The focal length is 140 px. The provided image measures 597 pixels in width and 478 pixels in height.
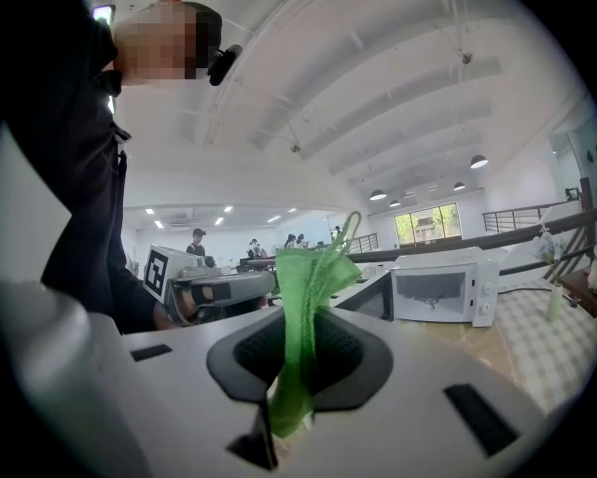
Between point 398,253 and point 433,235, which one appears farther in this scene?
point 433,235

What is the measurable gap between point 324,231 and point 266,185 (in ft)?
10.78

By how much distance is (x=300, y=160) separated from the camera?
3.87m

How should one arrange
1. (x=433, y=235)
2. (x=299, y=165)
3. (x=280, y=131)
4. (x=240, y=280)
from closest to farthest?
(x=240, y=280) < (x=280, y=131) < (x=299, y=165) < (x=433, y=235)

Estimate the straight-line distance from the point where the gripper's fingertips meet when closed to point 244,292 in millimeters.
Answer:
64

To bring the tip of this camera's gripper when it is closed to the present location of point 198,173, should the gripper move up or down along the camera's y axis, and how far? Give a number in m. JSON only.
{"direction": "up", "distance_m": 1.286}

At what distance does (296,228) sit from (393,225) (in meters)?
4.88

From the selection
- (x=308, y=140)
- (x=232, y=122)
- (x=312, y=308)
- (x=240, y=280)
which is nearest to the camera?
(x=312, y=308)

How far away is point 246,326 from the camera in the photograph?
0.224 ft

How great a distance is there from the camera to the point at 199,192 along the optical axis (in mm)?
2234

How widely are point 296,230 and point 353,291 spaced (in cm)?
514.3

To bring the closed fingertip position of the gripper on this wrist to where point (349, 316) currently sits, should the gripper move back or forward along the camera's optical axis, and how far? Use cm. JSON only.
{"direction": "back", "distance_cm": 2.6}

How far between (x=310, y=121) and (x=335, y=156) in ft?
5.19

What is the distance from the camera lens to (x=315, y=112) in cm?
236.7

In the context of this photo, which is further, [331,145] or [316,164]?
[316,164]

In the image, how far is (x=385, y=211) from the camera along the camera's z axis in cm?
615.7

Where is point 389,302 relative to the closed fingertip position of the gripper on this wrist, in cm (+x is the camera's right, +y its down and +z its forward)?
(38.0, 22.3, 40.3)

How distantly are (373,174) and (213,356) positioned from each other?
5903 mm

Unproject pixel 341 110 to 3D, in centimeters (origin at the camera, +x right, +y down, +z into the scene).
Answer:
(88.2, -275.3, 238.7)

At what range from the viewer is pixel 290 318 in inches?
3.55

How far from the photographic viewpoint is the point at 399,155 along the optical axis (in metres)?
3.68

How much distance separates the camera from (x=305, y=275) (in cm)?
9.9

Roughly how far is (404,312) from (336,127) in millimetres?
3951

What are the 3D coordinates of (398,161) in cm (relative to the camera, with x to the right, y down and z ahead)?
(342.0, -265.5, 402.7)

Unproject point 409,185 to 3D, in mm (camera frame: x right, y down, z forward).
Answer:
(4609, -2220, 4921)

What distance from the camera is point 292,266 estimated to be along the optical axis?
0.10 metres
